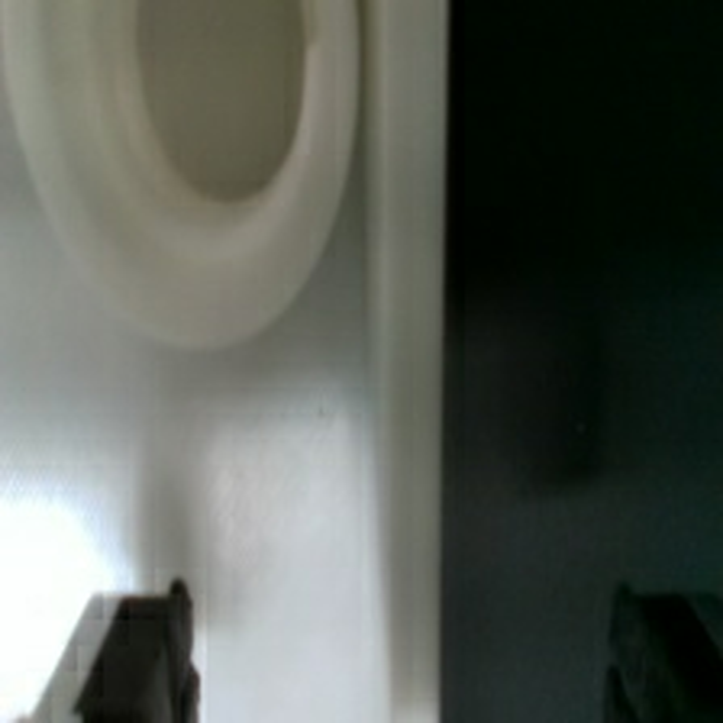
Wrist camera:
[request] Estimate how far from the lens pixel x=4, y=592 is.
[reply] I'd say 102 mm.
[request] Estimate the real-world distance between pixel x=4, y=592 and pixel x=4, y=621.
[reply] My estimate is 4 mm.
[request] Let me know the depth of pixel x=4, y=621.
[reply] Its depth is about 103 mm.
